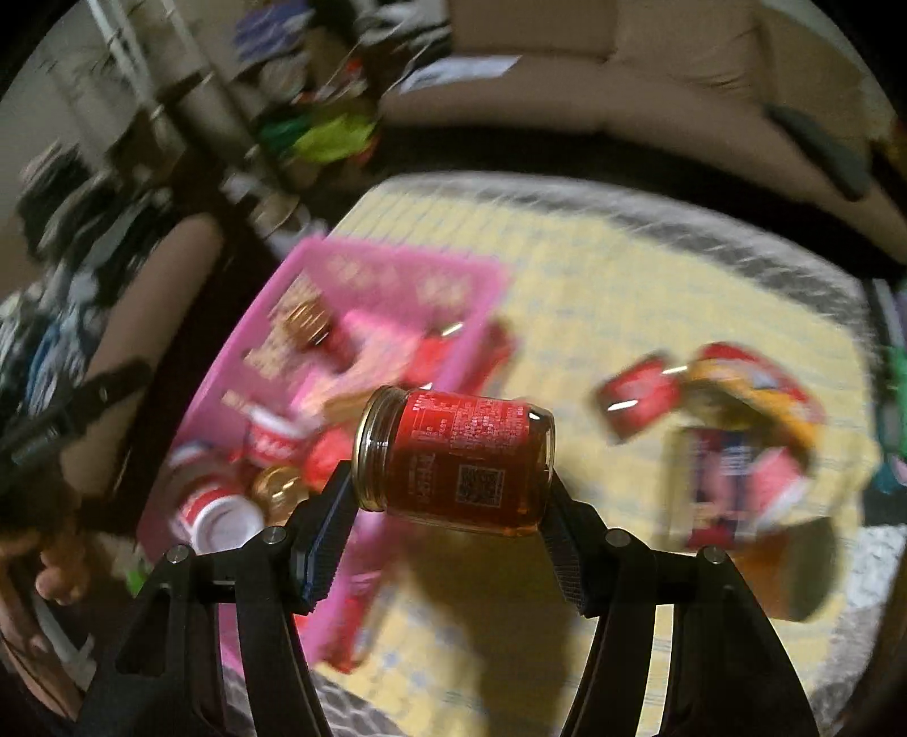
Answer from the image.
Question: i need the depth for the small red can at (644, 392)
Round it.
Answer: 9 inches

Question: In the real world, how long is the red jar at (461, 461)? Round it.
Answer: 2 inches

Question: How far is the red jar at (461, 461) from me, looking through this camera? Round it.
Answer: 4 inches

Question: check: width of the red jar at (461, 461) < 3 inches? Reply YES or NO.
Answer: YES

